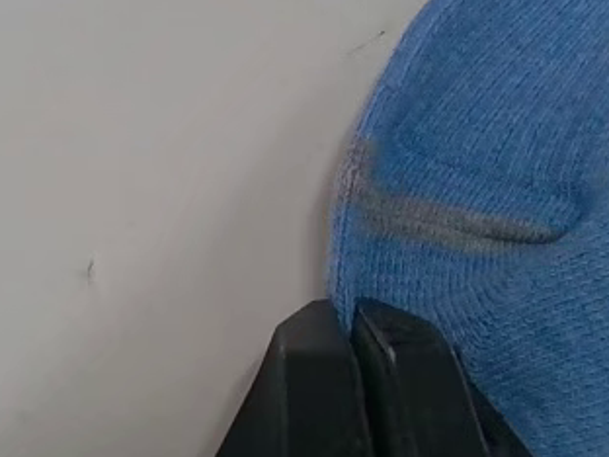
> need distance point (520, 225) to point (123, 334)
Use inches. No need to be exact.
Around 2 inches.
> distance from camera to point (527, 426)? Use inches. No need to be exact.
4 inches, roughly.
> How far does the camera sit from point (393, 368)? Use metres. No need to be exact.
It's roughly 0.07 metres from the lens.
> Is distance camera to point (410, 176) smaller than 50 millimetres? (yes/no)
No
